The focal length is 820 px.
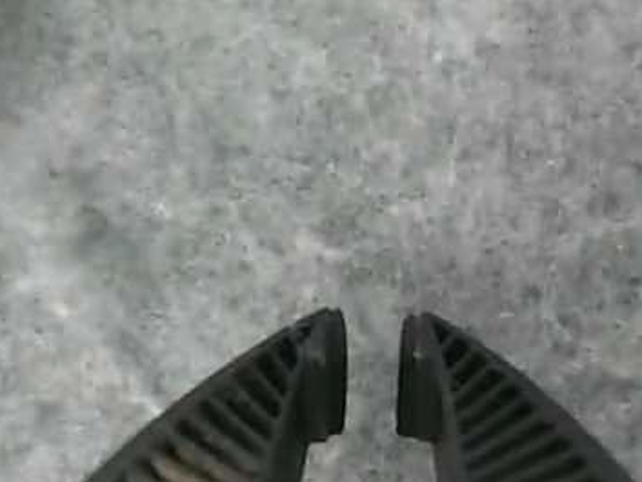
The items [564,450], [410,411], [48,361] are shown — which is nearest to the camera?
[564,450]

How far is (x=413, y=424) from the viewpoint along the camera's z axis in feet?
0.393

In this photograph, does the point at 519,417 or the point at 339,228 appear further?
the point at 339,228

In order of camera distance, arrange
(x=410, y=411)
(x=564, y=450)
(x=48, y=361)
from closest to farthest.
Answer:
(x=564, y=450)
(x=410, y=411)
(x=48, y=361)

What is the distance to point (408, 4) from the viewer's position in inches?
5.61

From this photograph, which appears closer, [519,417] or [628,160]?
[519,417]

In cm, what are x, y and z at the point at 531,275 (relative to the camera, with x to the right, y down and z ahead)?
(3.5, 0.6, 13.6)

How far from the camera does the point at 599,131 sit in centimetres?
13.7

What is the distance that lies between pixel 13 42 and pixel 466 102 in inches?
3.10

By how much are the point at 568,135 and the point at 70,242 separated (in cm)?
8.6

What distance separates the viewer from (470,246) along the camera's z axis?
0.137m

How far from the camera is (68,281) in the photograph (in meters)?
0.142

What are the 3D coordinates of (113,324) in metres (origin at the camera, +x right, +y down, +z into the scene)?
(-0.034, 0.014, 0.141)

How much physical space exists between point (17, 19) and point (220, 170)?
44 millimetres

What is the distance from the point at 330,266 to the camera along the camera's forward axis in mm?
139

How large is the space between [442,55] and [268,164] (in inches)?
1.41

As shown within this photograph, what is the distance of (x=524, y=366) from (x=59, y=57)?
0.312 feet

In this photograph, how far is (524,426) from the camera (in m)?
0.100

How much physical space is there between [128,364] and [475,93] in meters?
0.074

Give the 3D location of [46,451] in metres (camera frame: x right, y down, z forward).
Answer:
(-0.043, 0.034, 0.139)

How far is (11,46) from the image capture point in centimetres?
14.7

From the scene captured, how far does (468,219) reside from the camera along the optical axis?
13.8cm
